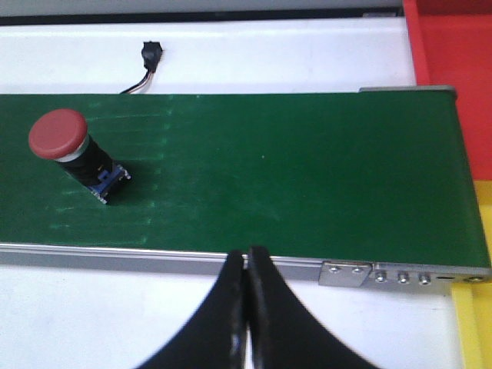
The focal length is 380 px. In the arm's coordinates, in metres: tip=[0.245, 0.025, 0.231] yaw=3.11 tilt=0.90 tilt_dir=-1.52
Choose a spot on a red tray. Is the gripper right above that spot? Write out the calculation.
Red tray: at (450, 32)
Spot straight below the gripper: (278, 342)
Offset right in the picture ≈ 0.211 m
Offset up in the picture ≈ 0.329 m
Picture right, in the arm's axes = (cos(yaw), sin(yaw)) = (cos(3.11), sin(3.11)) = (-1.000, 0.032)
Picture up, in the arm's axes = (-sin(yaw), cos(yaw)) = (-0.032, -1.000)
Move = offset right × picture right + offset up × picture up = 0.211 × (-1.000, 0.032) + 0.329 × (-0.032, -1.000) = (-0.222, -0.322) m
Target = tip + move = (0.245, 0.025) + (-0.222, -0.322) = (0.023, -0.297) m
Distance to move = √((-0.222)² + (-0.322)²) = 0.391 m
Lined up (within 0.02 m)? 0.391 ≥ 0.02, so no
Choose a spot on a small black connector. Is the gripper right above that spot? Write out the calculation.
Small black connector: at (152, 50)
Spot straight below the gripper: (278, 342)
Offset right in the picture ≈ -0.134 m
Offset up in the picture ≈ 0.330 m
Picture right, in the arm's axes = (cos(yaw), sin(yaw)) = (cos(3.11), sin(3.11)) = (-1.000, 0.032)
Picture up, in the arm's axes = (-sin(yaw), cos(yaw)) = (-0.032, -1.000)
Move = offset right × picture right + offset up × picture up = -0.134 × (-1.000, 0.032) + 0.330 × (-0.032, -1.000) = (0.123, -0.334) m
Target = tip + move = (0.245, 0.025) + (0.123, -0.334) = (0.368, -0.309) m
Distance to move = √(0.123² + (-0.334)²) = 0.356 m
Lined up (within 0.02 m)? 0.356 ≥ 0.02, so no
